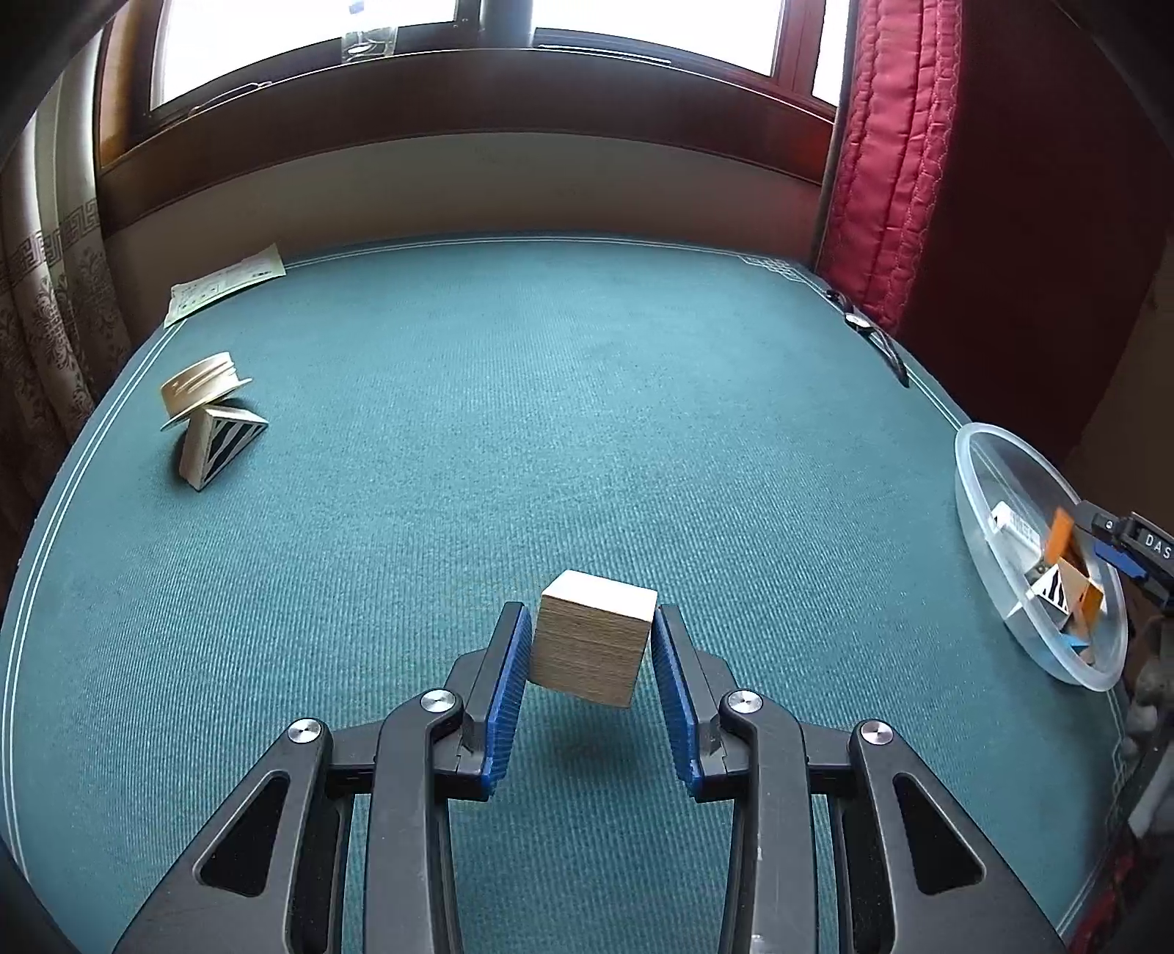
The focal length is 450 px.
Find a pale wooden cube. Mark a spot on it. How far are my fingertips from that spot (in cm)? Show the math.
Where the fingertips would meet: pixel (586, 614), depth ≈ 13.1 cm
Pale wooden cube: pixel (593, 635), depth ≈ 11.3 cm
Ahead = object depth − fingertip depth = 11.3 − 13.1 = -1.8 cm
Right of the fingertips ≈ 0.2 cm
Down from the fingertips ≈ 0.1 cm
Straight-line distance = √(ahead² + right² + down²) = √((-1.8)² + 0.2² + 0.1²) = 1.8 cm
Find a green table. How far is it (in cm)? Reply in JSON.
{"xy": [514, 412], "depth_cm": 23.3}
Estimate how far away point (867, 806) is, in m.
0.05
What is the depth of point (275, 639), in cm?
13.5
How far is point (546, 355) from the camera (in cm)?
27.3
